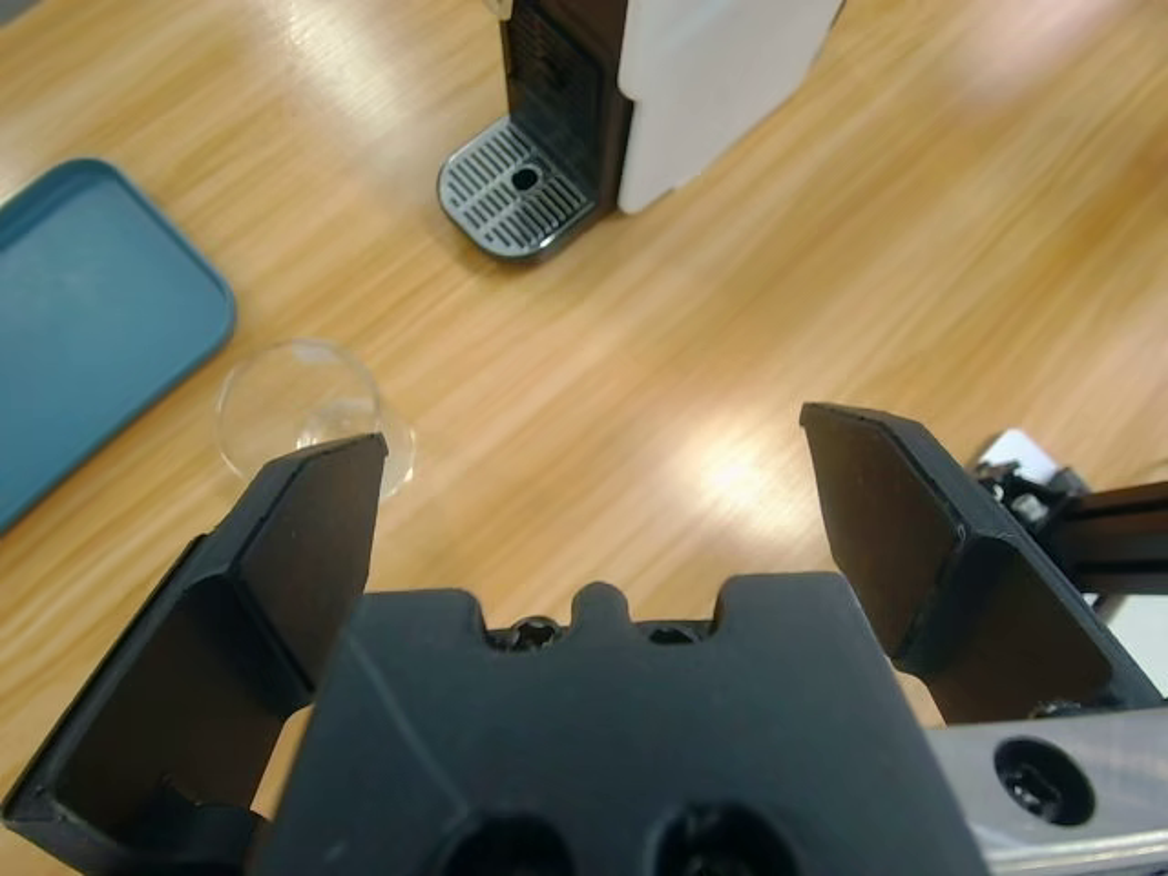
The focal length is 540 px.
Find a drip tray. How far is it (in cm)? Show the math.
Position in the image: (504, 192)
Endpoints: (461, 150), (559, 244)
Size in pixels = sqrt((559 - 461)**2 + (244 - 150)**2) = 136 px
Physical size ~ 8.3 cm
Depth = focal length * physical size / size in pixels = 540 * 8.3 / 136 = 33.0 cm
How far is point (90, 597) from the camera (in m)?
0.29
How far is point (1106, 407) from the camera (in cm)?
36.5
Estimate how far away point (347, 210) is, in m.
0.35
